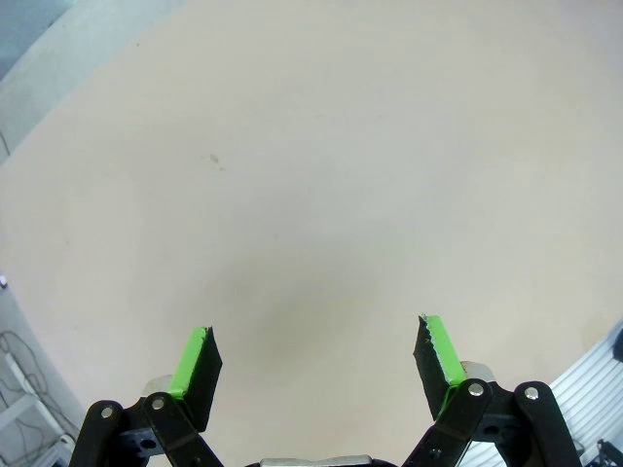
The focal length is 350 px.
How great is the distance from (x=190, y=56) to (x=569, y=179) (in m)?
0.442

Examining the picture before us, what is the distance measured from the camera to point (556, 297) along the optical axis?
34.1 centimetres

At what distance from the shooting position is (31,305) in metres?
0.340

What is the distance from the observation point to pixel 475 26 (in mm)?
314

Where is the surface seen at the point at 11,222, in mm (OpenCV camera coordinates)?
(-380, -21, 331)

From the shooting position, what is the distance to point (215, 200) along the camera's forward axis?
33.1 cm

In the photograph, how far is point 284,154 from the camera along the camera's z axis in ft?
1.074

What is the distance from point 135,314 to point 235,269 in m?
0.126

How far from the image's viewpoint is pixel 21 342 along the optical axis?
37.8 centimetres

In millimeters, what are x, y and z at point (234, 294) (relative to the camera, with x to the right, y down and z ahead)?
(-76, 55, 339)

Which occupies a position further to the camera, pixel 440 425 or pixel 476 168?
pixel 476 168

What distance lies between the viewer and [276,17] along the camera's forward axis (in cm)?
31.4

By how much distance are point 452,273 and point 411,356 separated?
9.6cm

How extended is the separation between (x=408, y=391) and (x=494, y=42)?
401 mm

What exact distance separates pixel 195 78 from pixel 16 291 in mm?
352

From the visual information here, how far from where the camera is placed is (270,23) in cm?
31.5

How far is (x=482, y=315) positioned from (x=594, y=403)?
0.972 feet

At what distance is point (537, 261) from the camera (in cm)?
33.7

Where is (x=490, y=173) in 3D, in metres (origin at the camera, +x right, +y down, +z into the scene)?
(0.185, -0.067, 0.329)

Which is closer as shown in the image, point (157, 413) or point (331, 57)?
point (157, 413)

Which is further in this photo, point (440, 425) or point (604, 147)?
point (604, 147)
